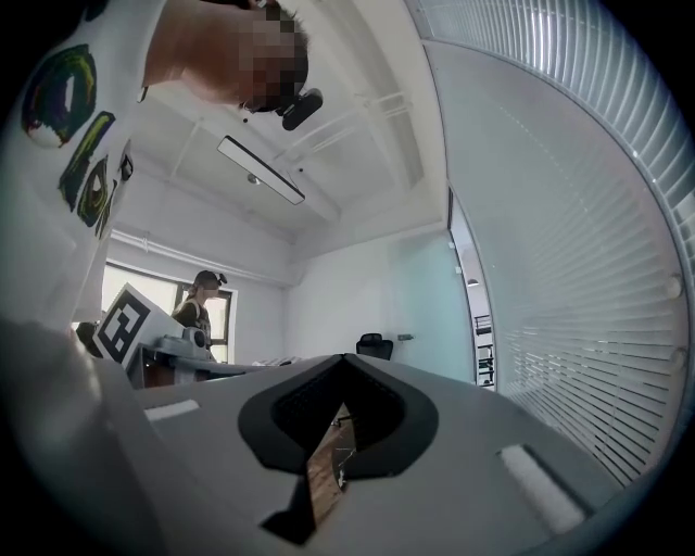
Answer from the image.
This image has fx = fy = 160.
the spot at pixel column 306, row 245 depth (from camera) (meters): 3.551
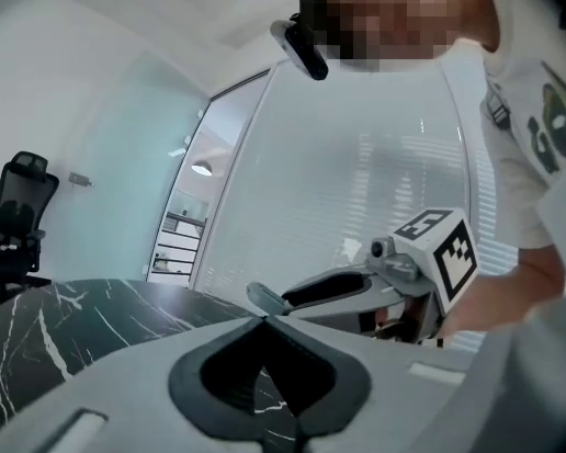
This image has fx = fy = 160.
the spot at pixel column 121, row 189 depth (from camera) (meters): 1.127
